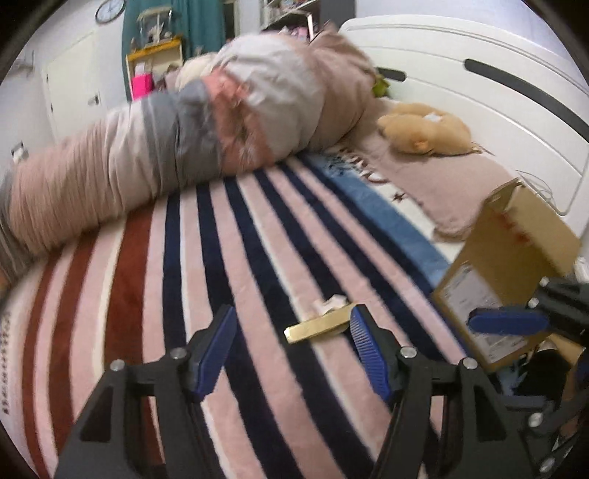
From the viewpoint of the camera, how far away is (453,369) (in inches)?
2.47

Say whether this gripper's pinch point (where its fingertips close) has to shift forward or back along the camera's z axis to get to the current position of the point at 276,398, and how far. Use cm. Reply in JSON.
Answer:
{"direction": "forward", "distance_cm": 6.1}

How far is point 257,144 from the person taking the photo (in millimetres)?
469

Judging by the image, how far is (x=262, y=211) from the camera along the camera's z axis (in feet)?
1.36

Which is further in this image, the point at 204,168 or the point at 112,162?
the point at 204,168

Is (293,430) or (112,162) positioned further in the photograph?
(112,162)

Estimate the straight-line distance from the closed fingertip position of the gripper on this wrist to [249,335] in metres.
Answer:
0.14

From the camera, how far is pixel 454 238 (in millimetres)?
334

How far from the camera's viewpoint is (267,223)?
387 millimetres

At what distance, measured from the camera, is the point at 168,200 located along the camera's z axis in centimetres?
44.9

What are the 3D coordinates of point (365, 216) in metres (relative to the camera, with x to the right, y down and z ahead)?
(0.132, -0.060, 0.398)

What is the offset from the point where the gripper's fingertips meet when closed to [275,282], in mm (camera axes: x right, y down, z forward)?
(-24, 9, 167)

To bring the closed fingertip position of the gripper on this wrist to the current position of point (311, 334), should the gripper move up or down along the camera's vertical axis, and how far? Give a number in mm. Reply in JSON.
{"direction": "down", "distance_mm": 55}

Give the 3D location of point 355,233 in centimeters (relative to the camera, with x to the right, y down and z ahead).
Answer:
(10.3, -2.6, 36.5)

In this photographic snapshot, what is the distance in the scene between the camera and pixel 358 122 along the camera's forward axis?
559 mm

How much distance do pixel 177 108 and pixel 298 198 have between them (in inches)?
12.85

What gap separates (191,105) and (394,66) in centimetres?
91.4

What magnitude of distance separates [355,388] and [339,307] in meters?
0.10

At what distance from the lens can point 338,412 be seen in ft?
0.59

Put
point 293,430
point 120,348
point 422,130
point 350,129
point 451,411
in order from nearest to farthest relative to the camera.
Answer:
point 451,411 < point 293,430 < point 120,348 < point 422,130 < point 350,129

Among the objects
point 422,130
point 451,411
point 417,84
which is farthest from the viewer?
point 417,84

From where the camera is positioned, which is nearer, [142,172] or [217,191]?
[142,172]

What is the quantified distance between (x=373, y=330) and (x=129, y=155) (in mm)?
479

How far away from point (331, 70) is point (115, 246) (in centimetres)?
61.7

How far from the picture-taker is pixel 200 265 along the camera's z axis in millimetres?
319

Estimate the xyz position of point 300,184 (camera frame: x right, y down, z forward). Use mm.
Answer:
(14, -143, 483)

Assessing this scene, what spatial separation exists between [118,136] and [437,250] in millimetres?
641
